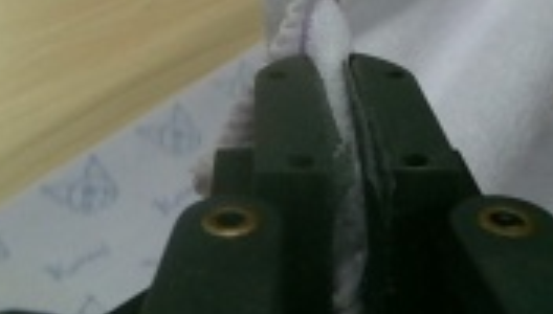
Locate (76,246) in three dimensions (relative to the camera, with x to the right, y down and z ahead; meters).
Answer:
(-0.079, 0.035, 0.275)

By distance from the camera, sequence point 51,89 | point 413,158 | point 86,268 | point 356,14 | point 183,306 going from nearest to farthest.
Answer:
point 183,306 → point 413,158 → point 356,14 → point 86,268 → point 51,89

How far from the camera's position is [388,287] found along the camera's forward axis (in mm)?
83

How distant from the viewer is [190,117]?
0.34m

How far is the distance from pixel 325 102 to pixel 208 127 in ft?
0.80

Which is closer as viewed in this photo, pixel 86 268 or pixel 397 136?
pixel 397 136

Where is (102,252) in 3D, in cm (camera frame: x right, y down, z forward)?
(-7.0, 3.7, 27.6)

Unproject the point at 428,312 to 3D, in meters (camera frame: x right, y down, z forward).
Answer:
(0.018, 0.018, 0.084)

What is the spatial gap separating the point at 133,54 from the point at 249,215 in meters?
0.32

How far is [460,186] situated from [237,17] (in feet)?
1.16

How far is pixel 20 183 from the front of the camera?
0.30 meters

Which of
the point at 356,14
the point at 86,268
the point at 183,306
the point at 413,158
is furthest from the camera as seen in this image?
the point at 86,268

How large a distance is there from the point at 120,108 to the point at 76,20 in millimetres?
76

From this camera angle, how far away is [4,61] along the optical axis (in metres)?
0.35

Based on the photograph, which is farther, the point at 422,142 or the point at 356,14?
the point at 356,14

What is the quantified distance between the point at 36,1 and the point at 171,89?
0.10 m

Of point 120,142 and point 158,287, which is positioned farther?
point 120,142

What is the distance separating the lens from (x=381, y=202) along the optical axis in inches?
3.24

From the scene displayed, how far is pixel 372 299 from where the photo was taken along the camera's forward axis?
0.09m

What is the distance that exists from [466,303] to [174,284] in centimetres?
2.9

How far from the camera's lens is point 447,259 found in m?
0.07

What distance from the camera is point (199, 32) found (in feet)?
1.31

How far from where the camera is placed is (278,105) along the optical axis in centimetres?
9.3
